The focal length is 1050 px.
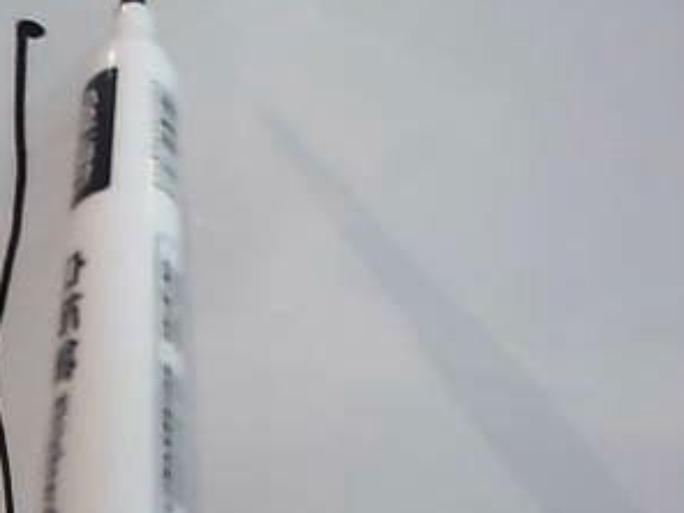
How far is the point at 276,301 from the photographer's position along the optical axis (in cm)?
20.7

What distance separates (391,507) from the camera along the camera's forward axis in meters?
0.214

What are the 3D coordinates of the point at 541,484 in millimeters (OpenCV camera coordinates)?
(37, 43, 205)

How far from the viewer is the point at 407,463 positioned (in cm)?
21.0

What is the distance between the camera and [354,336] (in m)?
0.205

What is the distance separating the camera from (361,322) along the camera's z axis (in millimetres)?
204

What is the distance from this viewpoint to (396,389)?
20.6 cm

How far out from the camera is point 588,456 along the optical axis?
203 millimetres

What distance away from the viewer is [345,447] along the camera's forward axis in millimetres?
213

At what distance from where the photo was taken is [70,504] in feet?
0.327
